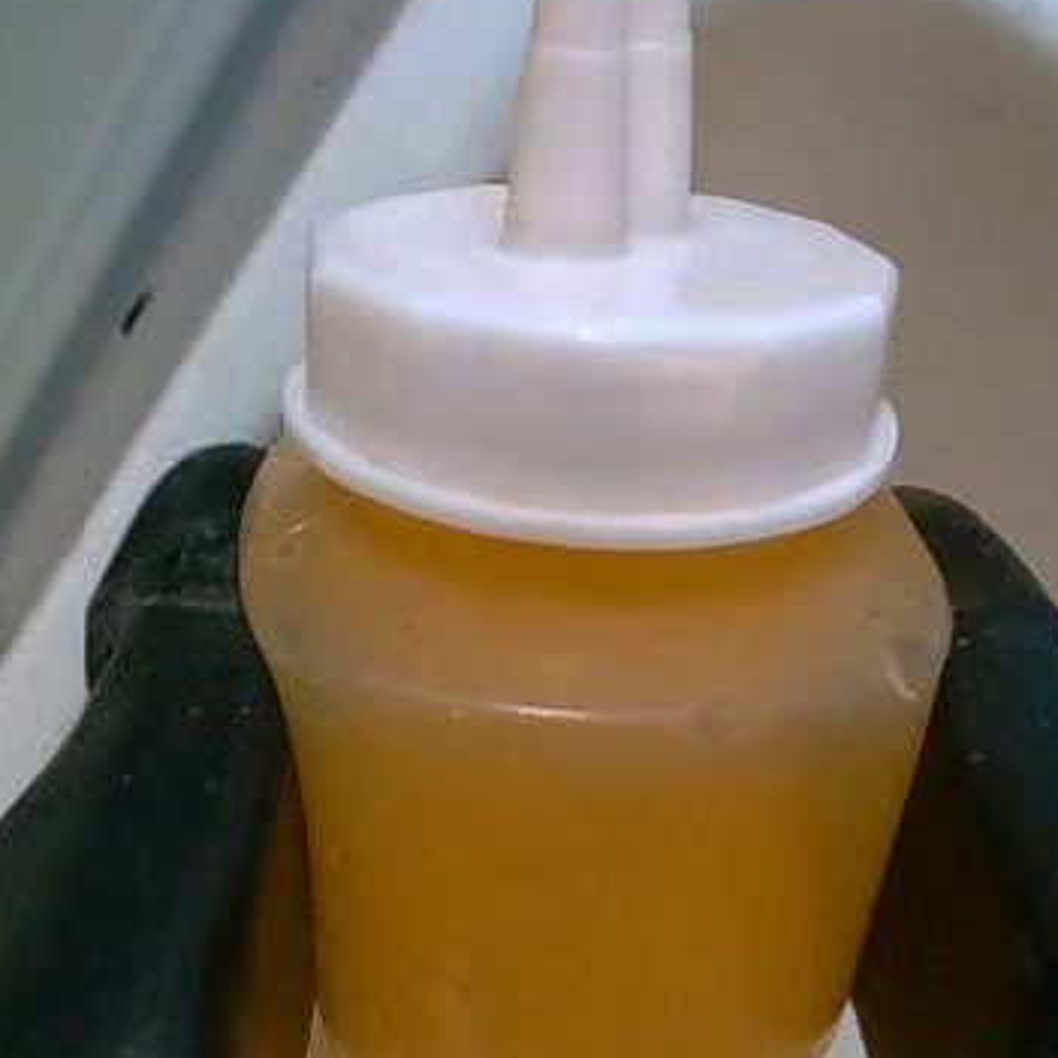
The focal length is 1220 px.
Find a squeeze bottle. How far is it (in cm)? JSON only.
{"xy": [595, 592], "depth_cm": 6.0}
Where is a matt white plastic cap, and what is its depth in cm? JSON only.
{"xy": [586, 357], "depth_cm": 5.7}
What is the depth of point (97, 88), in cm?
22.7
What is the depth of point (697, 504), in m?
0.06
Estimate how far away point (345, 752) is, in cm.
6.3
